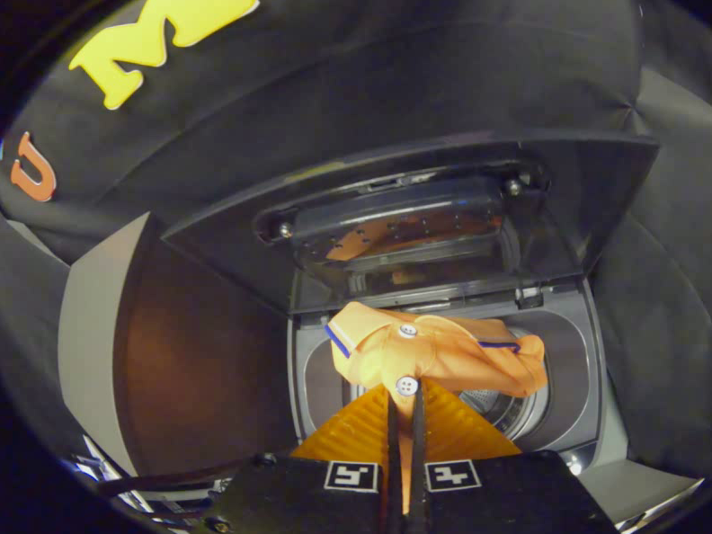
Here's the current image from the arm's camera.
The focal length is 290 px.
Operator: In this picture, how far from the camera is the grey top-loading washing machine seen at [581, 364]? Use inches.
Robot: 8.8 inches.
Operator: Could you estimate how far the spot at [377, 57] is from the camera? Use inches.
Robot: 15.2 inches.
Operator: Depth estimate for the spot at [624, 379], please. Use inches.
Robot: 18.3 inches.
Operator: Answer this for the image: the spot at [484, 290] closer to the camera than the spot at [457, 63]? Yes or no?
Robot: Yes.
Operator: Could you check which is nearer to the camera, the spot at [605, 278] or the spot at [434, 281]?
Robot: The spot at [434, 281].
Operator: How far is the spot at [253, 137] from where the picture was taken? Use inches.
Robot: 21.1 inches.
